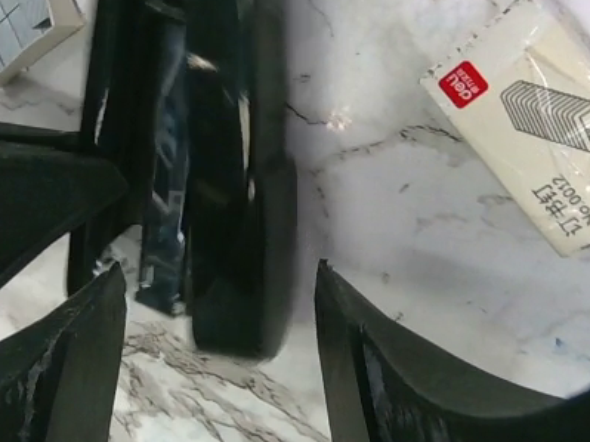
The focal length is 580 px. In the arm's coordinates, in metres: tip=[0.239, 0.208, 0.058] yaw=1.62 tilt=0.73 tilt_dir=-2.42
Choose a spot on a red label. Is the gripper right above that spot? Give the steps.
Red label: at (462, 83)
Spot straight below the gripper: (249, 260)
Gap right in the picture ≈ 0.050 m
Gap up in the picture ≈ 0.050 m
Picture right, in the arm's axes = (cos(yaw), sin(yaw)) = (cos(1.62), sin(1.62)) = (-0.049, 0.999)
Picture up, in the arm's axes = (-sin(yaw), cos(yaw)) = (-0.999, -0.049)
Move = gap right * picture right + gap up * picture up = 0.050 * (-0.049, 0.999) + 0.050 * (-0.999, -0.049) = (-0.052, 0.048) m
Goal = tip + move = (0.239, 0.208) + (-0.052, 0.048) = (0.187, 0.256) m
Length of the move = sqrt((-0.052)^2 + 0.048^2) = 0.071 m
Lined up (within 0.02 m)? 0.071 >= 0.02, so no
